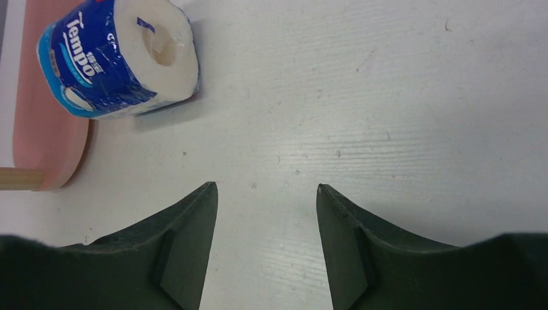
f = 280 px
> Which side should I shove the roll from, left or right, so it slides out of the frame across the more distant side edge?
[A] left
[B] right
A
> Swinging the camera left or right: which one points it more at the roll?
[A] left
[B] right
A
